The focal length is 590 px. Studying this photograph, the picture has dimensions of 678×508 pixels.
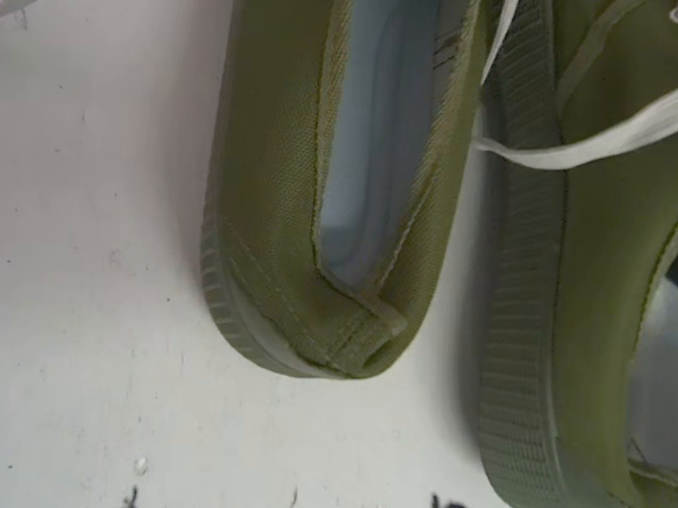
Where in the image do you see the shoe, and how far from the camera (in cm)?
(582, 209), 23.7 cm

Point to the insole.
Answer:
[661, 383]

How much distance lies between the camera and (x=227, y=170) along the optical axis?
0.179m

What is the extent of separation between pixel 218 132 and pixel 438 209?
2.98 inches

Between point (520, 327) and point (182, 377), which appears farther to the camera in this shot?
point (520, 327)

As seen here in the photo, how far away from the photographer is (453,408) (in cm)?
26.0

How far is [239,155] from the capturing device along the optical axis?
0.176 metres

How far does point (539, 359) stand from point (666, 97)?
0.096 m

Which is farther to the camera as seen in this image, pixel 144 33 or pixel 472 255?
pixel 472 255

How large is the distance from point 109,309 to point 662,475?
0.208 m

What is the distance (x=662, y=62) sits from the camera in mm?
231

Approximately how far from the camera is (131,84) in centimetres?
19.7

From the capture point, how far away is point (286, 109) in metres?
0.169

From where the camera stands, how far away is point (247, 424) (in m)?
0.212

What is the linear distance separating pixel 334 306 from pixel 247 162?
4.6cm

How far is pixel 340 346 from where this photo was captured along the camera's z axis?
0.172 metres

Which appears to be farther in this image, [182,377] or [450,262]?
[450,262]

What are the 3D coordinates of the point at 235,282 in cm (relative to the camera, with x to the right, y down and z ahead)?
(-3.1, 0.7, 17.1)

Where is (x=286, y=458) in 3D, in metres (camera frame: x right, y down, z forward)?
(-0.020, 0.066, 0.219)
